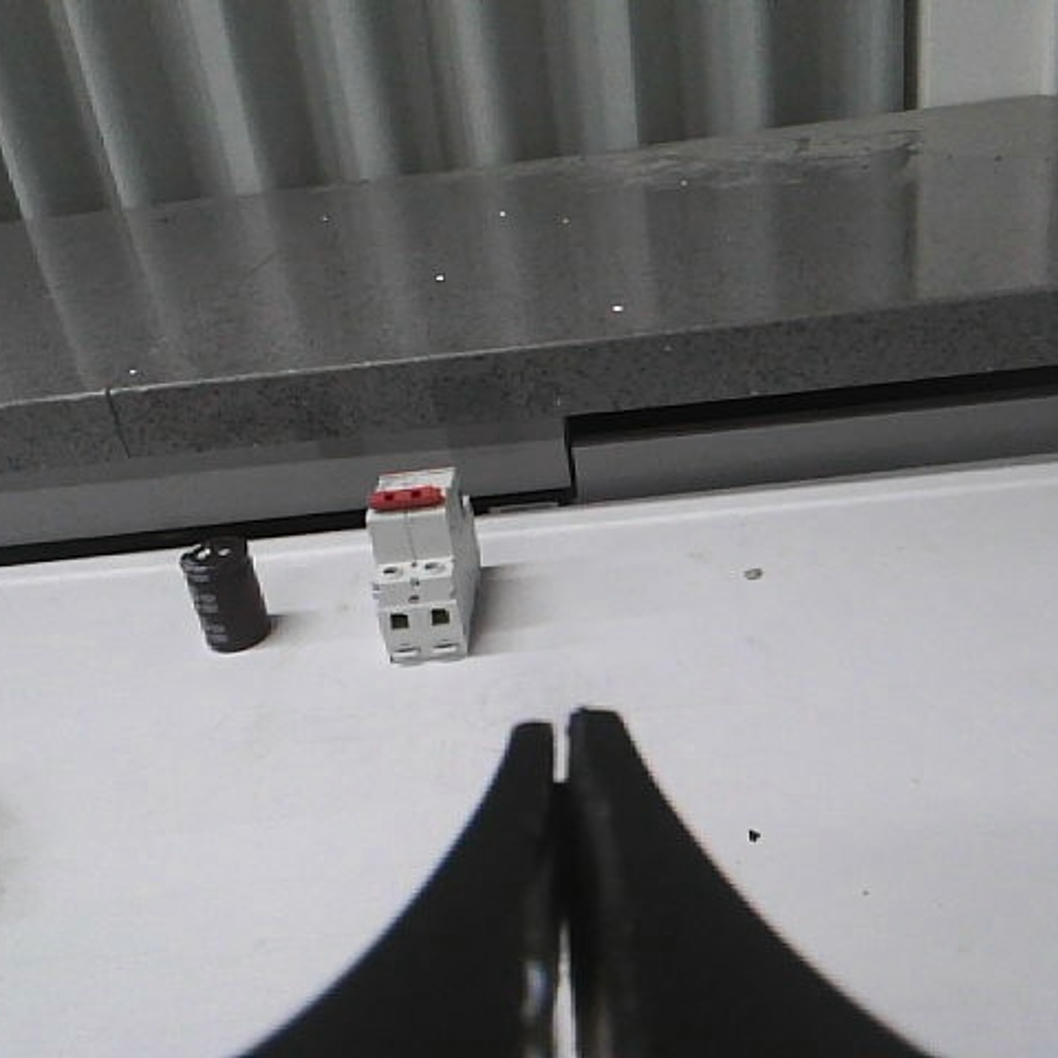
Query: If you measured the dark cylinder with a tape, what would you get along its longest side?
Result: Around 5.3cm long.
